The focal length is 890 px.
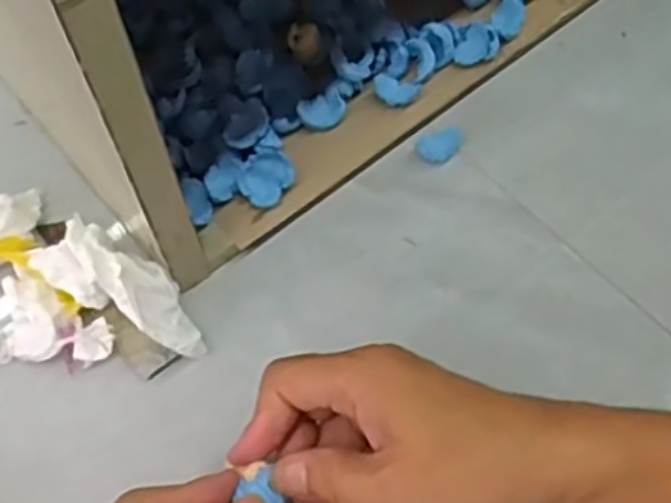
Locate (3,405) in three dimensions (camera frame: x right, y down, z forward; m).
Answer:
(-0.167, 0.078, 0.458)

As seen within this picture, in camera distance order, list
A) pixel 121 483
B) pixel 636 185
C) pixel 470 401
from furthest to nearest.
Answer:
pixel 636 185 > pixel 121 483 > pixel 470 401

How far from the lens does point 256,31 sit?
1.766 feet

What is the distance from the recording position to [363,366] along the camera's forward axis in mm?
375

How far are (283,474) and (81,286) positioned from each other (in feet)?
0.497

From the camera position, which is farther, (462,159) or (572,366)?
(462,159)

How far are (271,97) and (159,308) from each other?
0.465 ft

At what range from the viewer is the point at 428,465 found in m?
0.355

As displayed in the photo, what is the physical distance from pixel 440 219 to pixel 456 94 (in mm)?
81

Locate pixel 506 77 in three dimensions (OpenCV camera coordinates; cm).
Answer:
(10.4, -10.6, 53.5)

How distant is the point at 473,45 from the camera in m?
0.525

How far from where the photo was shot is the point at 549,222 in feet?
1.618

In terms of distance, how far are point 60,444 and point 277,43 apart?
0.853ft

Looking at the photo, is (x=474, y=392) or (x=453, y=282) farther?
(x=453, y=282)

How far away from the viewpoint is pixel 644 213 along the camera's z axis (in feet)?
1.631

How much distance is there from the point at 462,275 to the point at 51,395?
22.2 cm

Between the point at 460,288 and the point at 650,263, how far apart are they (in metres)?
0.106

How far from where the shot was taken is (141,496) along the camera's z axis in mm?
370

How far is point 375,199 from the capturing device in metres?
0.505

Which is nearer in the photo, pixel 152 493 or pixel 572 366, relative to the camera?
pixel 152 493

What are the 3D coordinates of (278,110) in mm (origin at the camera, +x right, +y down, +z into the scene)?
(-33, -82, 520)

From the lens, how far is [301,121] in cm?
51.4

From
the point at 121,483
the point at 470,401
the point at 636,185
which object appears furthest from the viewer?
the point at 636,185
